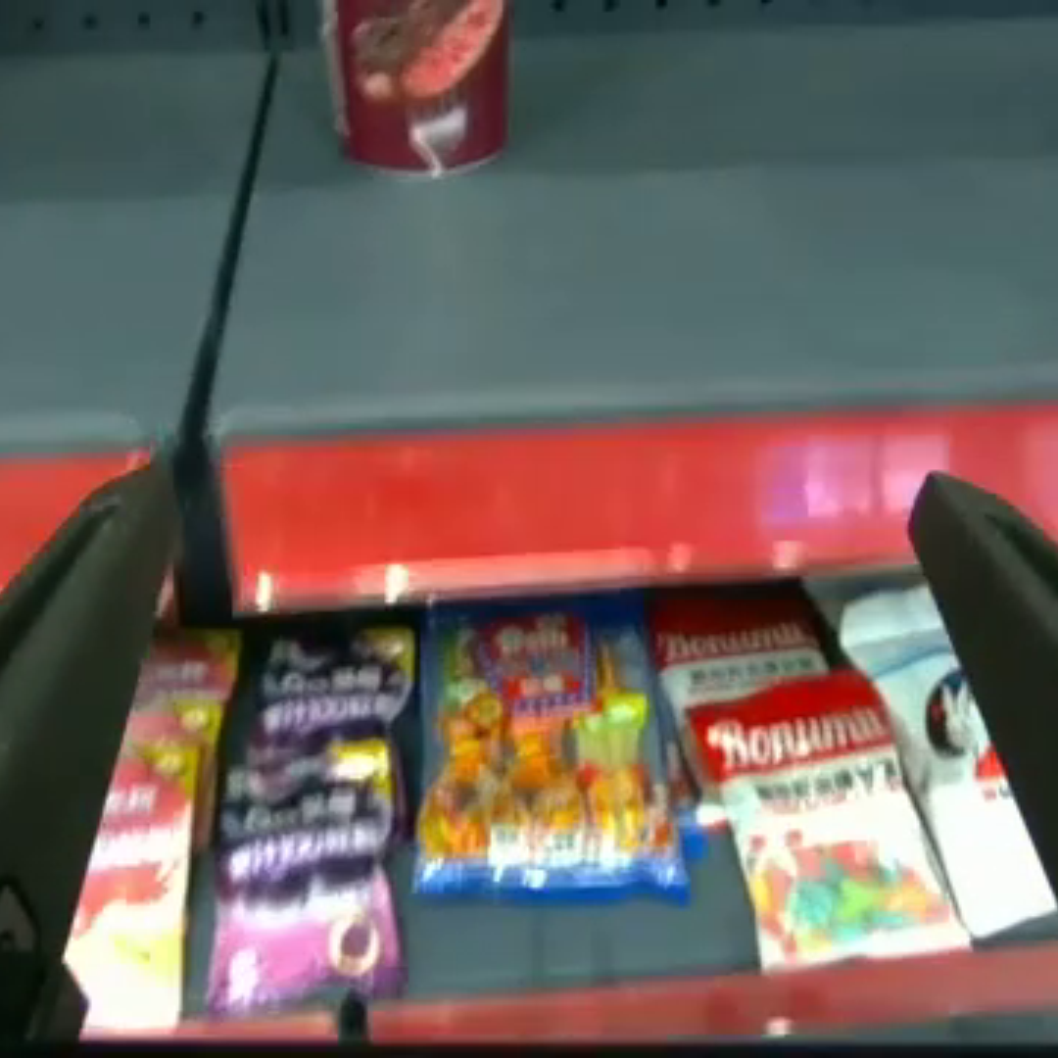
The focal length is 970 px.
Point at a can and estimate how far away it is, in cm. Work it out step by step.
Location: (415, 48)
Opposite edges: (333, 88), (506, 88)
Size in pixels = 506 - 333 = 173 px
Physical size ~ 6.2 cm
Distance = focal length * physical size / size in pixels = 970 * 6.2 / 173 = 34.8 cm
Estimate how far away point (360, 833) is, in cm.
59.9
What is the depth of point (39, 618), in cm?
9.8
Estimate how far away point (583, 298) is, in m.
0.291
